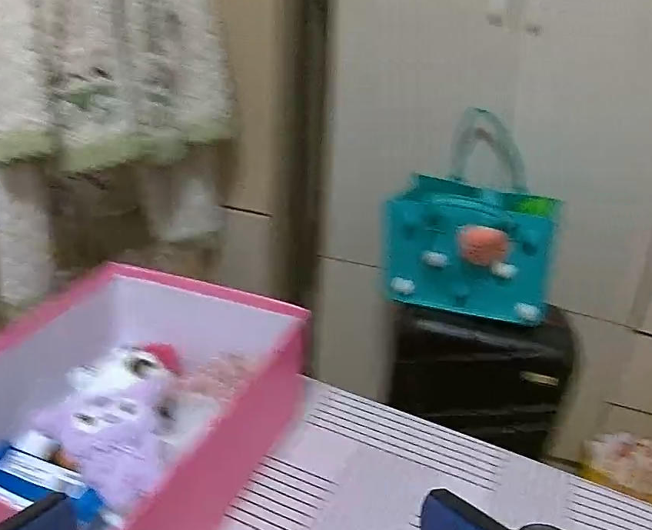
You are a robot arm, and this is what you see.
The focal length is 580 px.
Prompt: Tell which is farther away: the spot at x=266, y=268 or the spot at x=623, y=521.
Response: the spot at x=266, y=268

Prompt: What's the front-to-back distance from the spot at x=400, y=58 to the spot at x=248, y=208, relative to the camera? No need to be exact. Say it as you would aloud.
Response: thirteen inches

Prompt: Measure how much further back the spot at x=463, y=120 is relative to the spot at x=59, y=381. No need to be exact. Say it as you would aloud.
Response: twenty-three inches

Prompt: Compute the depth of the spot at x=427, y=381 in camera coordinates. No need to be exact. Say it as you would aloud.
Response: thirty-nine inches

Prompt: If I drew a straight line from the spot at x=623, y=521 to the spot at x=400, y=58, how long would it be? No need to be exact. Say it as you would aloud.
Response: thirty-four inches

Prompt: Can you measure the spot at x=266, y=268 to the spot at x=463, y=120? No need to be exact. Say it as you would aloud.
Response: twenty-four inches

